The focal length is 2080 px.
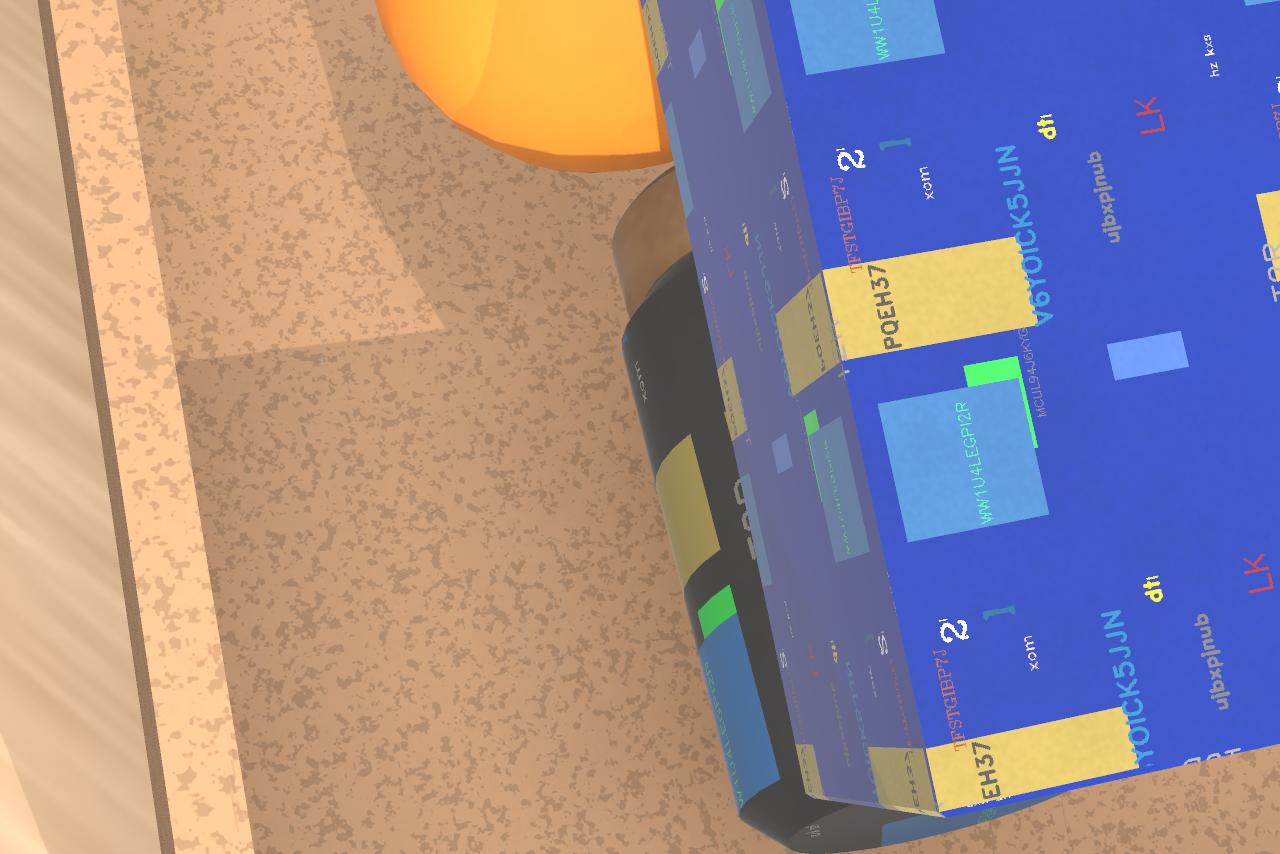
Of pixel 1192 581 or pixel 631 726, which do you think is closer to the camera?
pixel 1192 581

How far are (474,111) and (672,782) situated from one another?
112 mm

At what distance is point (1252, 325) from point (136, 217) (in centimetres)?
12.3

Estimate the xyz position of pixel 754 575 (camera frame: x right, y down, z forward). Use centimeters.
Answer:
(1.7, 2.2, 30.3)

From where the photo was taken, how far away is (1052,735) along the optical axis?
8.47 inches

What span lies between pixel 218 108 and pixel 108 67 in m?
0.137

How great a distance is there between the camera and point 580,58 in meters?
0.298

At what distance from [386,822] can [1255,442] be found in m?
0.160

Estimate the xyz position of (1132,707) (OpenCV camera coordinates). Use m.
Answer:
(0.051, 0.029, 0.217)

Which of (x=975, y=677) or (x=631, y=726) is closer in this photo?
(x=975, y=677)

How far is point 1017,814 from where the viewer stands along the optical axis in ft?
1.135

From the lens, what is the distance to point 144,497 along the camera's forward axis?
0.218 meters

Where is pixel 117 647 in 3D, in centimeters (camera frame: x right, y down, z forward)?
(-8.3, 3.5, 33.3)

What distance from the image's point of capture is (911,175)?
0.727ft

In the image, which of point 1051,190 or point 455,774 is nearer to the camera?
point 1051,190

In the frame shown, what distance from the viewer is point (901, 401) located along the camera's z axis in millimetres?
218

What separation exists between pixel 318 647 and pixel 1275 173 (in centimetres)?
17.4

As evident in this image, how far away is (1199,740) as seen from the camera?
0.713ft

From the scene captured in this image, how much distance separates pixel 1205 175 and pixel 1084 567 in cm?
4.5

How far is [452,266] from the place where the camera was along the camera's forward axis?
36.9 centimetres

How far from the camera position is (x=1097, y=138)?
0.225 meters
